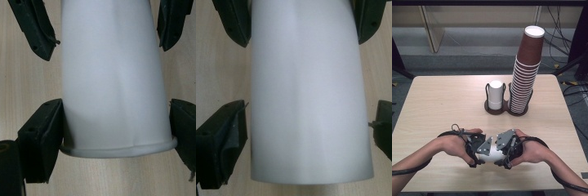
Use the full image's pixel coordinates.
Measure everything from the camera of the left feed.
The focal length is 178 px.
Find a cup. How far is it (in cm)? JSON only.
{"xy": [113, 82], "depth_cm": 7.1}
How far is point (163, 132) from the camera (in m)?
0.078
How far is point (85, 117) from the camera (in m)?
0.077
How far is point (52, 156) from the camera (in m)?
0.077
